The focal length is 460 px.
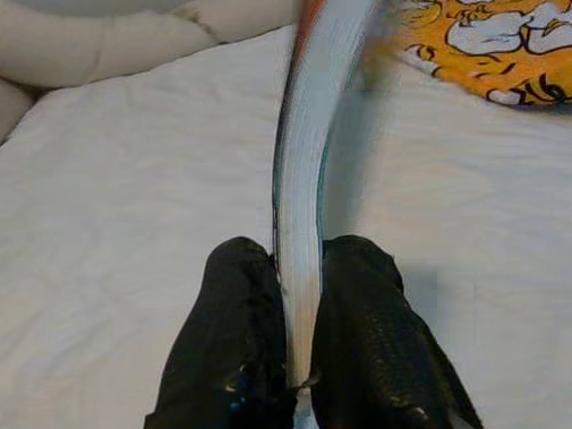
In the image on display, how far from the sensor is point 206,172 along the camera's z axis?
1.961 ft

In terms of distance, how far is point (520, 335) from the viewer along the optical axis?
0.326 metres

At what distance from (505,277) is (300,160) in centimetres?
33.8

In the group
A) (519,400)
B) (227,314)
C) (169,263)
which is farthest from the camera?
(169,263)

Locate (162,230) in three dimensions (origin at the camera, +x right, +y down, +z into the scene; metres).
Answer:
(-0.137, 0.018, 0.503)

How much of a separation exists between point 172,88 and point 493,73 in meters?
0.570

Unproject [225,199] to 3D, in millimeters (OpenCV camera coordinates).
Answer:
(-70, -17, 532)

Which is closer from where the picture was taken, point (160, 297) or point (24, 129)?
point (160, 297)

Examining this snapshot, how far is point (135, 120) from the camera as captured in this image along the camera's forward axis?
0.805 m

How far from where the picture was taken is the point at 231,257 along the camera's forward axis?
0.265 feet

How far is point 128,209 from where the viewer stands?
0.555 metres

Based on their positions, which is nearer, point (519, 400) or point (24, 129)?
point (519, 400)

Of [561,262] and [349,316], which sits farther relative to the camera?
[561,262]

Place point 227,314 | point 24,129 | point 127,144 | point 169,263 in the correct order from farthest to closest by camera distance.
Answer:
point 24,129 > point 127,144 > point 169,263 > point 227,314

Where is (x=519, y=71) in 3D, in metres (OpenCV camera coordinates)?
(0.299, -0.183, 0.614)

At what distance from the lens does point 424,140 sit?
1.820 ft

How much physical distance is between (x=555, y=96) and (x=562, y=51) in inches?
5.91

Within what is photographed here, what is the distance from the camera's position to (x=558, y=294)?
13.69 inches

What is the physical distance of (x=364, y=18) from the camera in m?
0.074

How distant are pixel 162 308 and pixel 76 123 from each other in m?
0.595

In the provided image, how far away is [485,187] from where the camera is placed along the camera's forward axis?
0.463 m

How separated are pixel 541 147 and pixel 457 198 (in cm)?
12.4

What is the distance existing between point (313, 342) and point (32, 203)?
2.151ft
